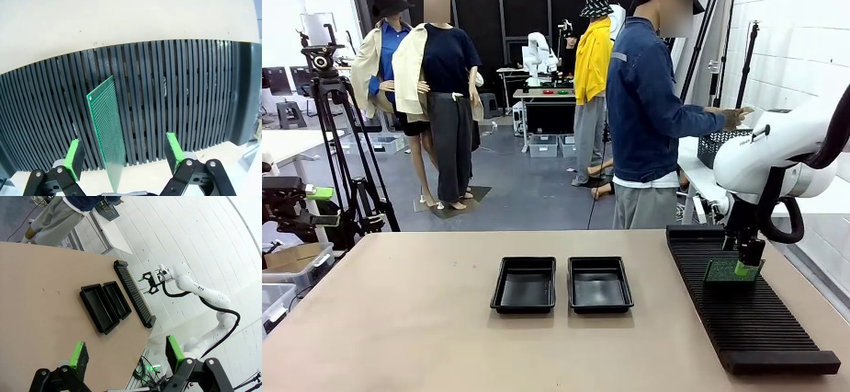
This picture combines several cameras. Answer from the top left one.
Compute the norm of the vector from the long black ribbed rack at pixel <184, 94> to point <18, 133>. Use centimeters. Leave out the unit. 25.3
In this photo, does the long black ribbed rack at pixel <184, 94> lie less than 10 cm from the point the shot was taken from? No
For this image, determine the depth of point <146, 42>. Use centimeters. Leave out the unit. 16.1
How far off is point <202, 139> from whoever took this picture? Use centimeters. Leave out the unit. 22.3
